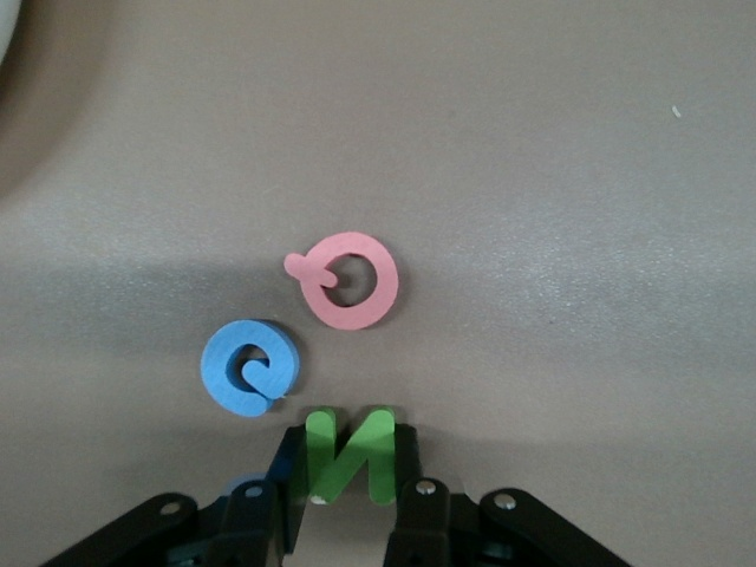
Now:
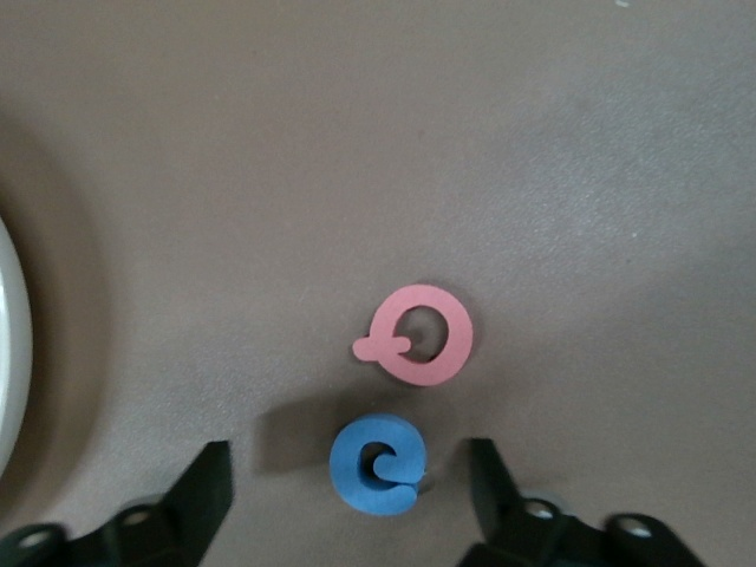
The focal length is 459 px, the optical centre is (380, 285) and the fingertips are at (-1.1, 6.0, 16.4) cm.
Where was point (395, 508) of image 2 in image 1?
[241, 409]
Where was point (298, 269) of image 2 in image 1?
[278, 164]
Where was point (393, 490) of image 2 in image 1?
[249, 395]
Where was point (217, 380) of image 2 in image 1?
[151, 218]
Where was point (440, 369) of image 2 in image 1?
[347, 318]
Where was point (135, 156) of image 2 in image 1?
out of view
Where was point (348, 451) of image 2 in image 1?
[230, 341]
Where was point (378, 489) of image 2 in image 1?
[237, 387]
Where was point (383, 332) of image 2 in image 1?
[318, 260]
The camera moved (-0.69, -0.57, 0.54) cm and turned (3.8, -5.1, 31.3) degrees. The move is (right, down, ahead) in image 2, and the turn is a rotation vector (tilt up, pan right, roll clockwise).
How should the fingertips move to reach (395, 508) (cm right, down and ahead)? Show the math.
In image 1: (241, 409)
Lens distortion: small
With the camera's turn undone = (241, 409) rotated by (-3.8, 5.1, -31.3) degrees = (372, 483)
Parallax in y = 483 - 508 = -25 px
Pixels from centre = 483 - 285 = 198 px
Depth = (focal length * move down - pixels from centre * move ahead) / parallax = (459 * (-0.57) - 198 * 0.54) / (-25) = (-261.63 - 106.92) / (-25) = -368.55 / (-25) = 14.7 cm
Right of the camera = (x - centre x) * depth / focal length = (395 - 380) * 14.7 / 459 = 0.5 cm
Down from the camera = (y - centre y) * depth / focal length = (508 - 285) * 14.7 / 459 = 7.1 cm
From the fingertips = (right, down, depth) - fingertips = (0.5, 7.1, 14.7) - (-1.1, 6.0, 16.4) = (1.6, 1.1, -1.7) cm
Between the fingers? maybe
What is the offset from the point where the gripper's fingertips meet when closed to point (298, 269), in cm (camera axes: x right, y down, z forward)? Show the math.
In image 1: (278, 164)
Lens distortion: small
With the camera's turn undone = (278, 164) rotated by (-3.8, 5.1, -31.3) degrees = (281, 254)
Parallax in x = 281 - 298 = -17 px
Pixels from centre = 281 - 380 = -99 px
Depth = (focal length * move right - pixels from centre * move ahead) / parallax = (459 * (-0.69) - (-99) * 0.54) / (-17) = (-316.71 - (-53.46)) / (-17) = -263.25 / (-17) = 15.5 cm
Right of the camera = (x - centre x) * depth / focal length = (298 - 380) * 15.5 / 459 = -2.8 cm
Down from the camera = (y - centre y) * depth / focal length = (269 - 285) * 15.5 / 459 = -0.5 cm
From the fingertips = (right, down, depth) - fingertips = (-2.8, -0.5, 15.5) - (-1.1, 6.0, 16.4) = (-1.7, -6.5, -0.9) cm
Between the fingers? no
